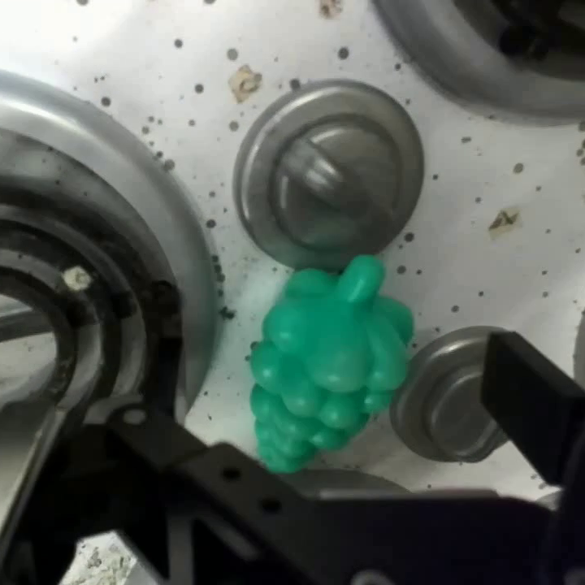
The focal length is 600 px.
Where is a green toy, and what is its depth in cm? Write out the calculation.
Location: (328, 358)
Edge pixels: (254, 376), (405, 351)
Size in pixels = √((405 - 254)² + (376 - 351)²) = 153 px
True size ≈ 4.4 cm
Distance from the camera = focal length · true size / size in pixels = 600 · 4.4 / 153 = 17.3 cm
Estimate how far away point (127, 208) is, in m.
0.17
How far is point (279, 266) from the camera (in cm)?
18.9
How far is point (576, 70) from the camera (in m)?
0.17
